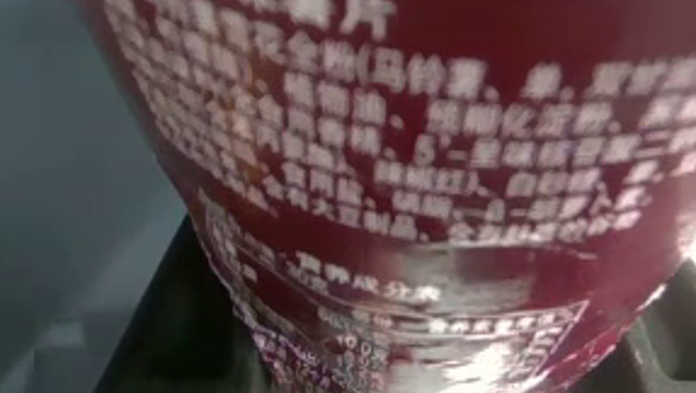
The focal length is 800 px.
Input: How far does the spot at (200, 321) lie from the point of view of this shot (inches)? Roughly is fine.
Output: Around 4 inches.
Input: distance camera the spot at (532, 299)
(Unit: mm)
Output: Close to 62 millimeters.
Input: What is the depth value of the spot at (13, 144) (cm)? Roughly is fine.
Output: Approximately 27 centimeters.
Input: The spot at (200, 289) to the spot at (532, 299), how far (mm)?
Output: My estimate is 46 millimeters.
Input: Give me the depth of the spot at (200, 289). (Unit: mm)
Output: About 94 millimeters.
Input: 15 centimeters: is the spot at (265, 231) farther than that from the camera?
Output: No
